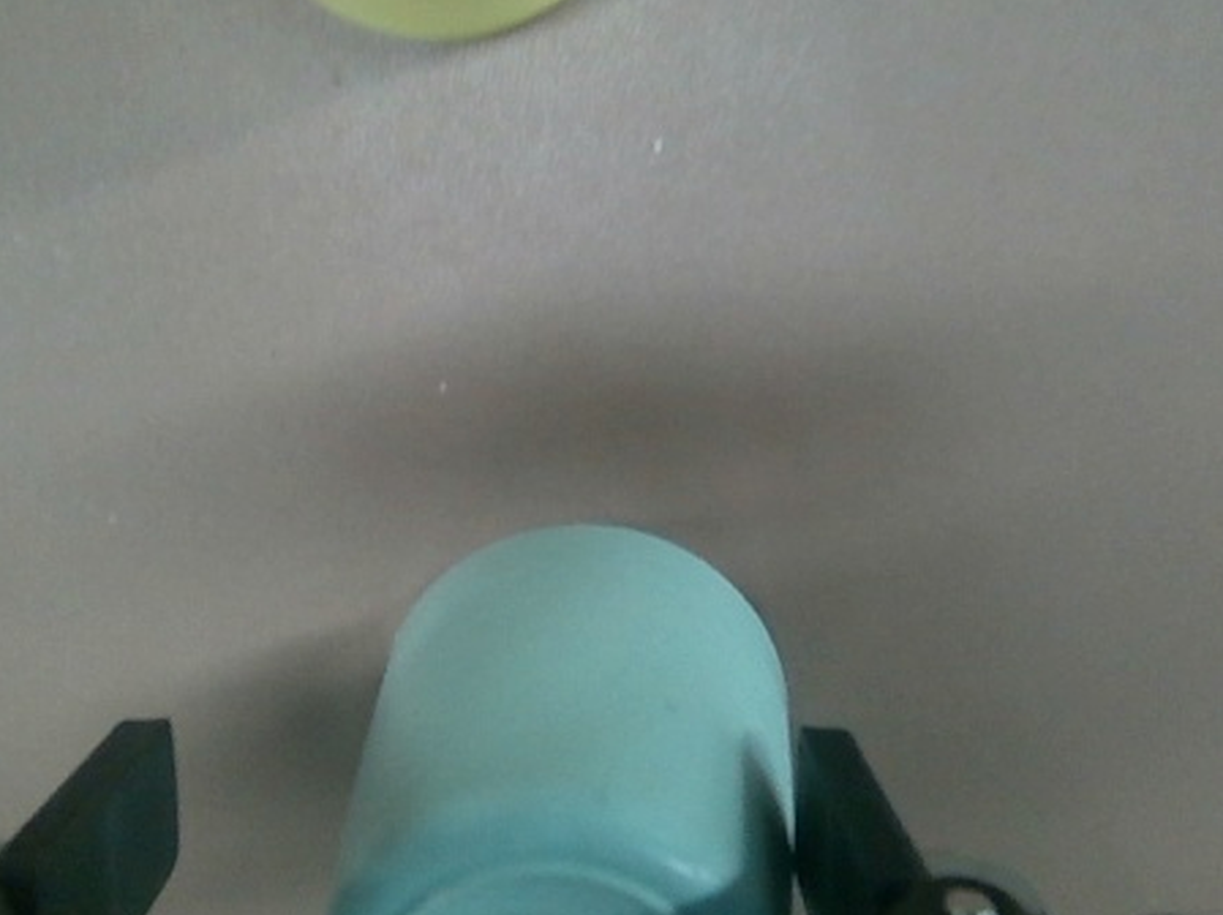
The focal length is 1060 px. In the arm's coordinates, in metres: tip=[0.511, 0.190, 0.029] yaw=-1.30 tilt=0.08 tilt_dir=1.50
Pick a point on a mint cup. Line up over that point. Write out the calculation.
Mint cup: at (573, 812)
Where the gripper would land: (495, 752)
Error right in the picture: about 0.015 m
Error up in the picture: about 0.012 m (measured in the arm's xy plane; from this camera angle, the point appears below the landing spot)
Picture right, in the arm's axes = (cos(yaw), sin(yaw)) = (cos(-1.30), sin(-1.30)) = (0.267, -0.964)
Picture up, in the arm's axes = (-sin(yaw), cos(yaw)) = (0.964, 0.267)
Move = error right * picture right + error up * picture up = 0.015 * (0.267, -0.964) + 0.012 * (0.964, 0.267) = (0.016, -0.011) m
New position = tip + move = (0.511, 0.190) + (0.016, -0.011) = (0.527, 0.179) m
Length of the move = sqrt(0.016^2 + (-0.011)^2) = 0.019 m
Already lined up (within 0.02 m)? 0.019 < 0.02, so yes
